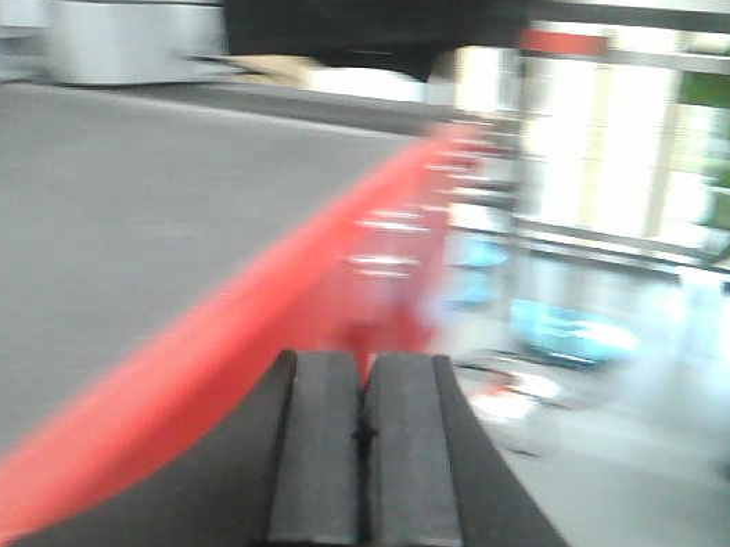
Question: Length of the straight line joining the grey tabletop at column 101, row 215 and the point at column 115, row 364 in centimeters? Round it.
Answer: ~28 centimetres

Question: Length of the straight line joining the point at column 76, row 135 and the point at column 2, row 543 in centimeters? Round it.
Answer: ~72 centimetres

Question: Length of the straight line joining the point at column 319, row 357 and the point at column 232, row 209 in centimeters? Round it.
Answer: ~56 centimetres

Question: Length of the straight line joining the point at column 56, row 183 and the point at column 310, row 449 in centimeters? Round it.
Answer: ~70 centimetres

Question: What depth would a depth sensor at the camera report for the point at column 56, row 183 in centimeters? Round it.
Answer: ~70 centimetres

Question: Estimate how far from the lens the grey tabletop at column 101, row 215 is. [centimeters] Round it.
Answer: ~62 centimetres

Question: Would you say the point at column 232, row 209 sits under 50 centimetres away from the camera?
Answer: No

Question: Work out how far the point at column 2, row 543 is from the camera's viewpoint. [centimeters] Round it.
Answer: ~25 centimetres

